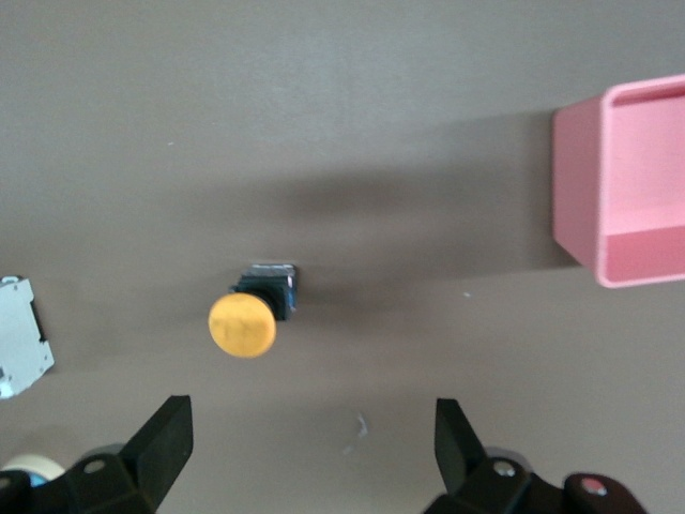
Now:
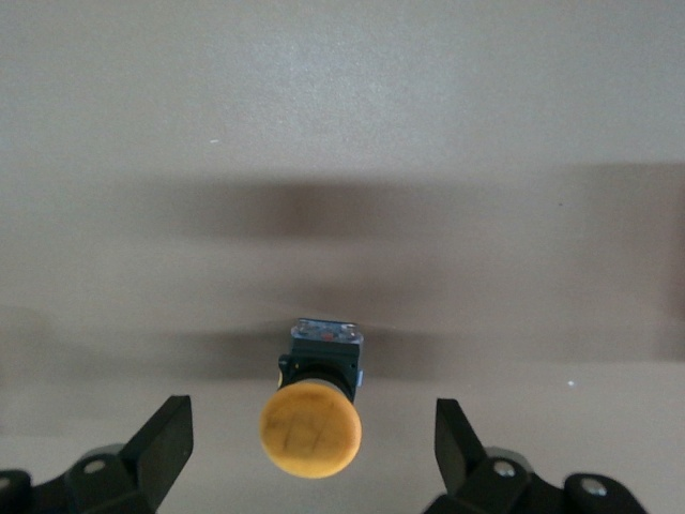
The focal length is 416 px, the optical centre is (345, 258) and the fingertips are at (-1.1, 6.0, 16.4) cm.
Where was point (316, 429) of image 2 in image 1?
[243, 323]
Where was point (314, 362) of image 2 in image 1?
[252, 288]
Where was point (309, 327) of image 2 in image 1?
[256, 268]
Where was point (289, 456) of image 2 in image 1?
[230, 342]
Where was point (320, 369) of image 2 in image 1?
[254, 290]
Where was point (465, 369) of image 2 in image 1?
[381, 291]
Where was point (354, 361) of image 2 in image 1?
[282, 286]
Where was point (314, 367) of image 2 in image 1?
[250, 290]
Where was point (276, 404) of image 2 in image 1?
[216, 308]
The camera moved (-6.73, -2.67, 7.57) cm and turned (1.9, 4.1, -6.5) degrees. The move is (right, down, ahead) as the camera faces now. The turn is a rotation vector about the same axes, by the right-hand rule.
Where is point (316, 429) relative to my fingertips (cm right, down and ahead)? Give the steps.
In image 1: (243, 323)
Lens distortion: small
Without the rotation = (243, 323) rotated by (-1.9, -4.1, 6.5) degrees = (202, 325)
Parallax in x = 202 - 316 = -114 px
Pixels from centre = 202 - 345 = -143 px
Depth = (focal length * move right - pixels from centre * move ahead) / parallax = (416 * (-6.73) - (-143) * 7.57) / (-114) = (-2799.68 - (-1082.51)) / (-114) = -1717.17 / (-114) = 15.1 cm
Right of the camera = (x - centre x) * depth / focal length = (316 - 345) * 15.1 / 416 = -1.1 cm
Down from the camera = (y - centre y) * depth / focal length = (429 - 258) * 15.1 / 416 = 6.2 cm
From the fingertips = (right, down, depth) - fingertips = (-1.1, 6.2, 15.1) - (-1.1, 6.0, 16.4) = (0.0, 0.2, -1.3) cm
Would closing now pinch that exact spot? yes
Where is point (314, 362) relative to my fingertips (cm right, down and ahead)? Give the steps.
In image 1: (252, 288)
Lens distortion: small
Without the rotation = (252, 288) rotated by (-1.9, -4.1, 6.5) degrees = (216, 290)
Parallax in x = 216 - 314 = -98 px
Pixels from centre = 216 - 345 = -129 px
Depth = (focal length * move right - pixels from centre * move ahead) / parallax = (416 * (-6.73) - (-129) * 7.57) / (-98) = (-2799.68 - (-976.53)) / (-98) = -1823.15 / (-98) = 18.6 cm
Right of the camera = (x - centre x) * depth / focal length = (314 - 345) * 18.6 / 416 = -1.4 cm
Down from the camera = (y - centre y) * depth / focal length = (362 - 258) * 18.6 / 416 = 4.7 cm
From the fingertips = (right, down, depth) - fingertips = (-1.4, 4.7, 18.6) - (-1.1, 6.0, 16.4) = (-0.3, -1.3, 2.2) cm
Would closing now pinch that exact spot? no
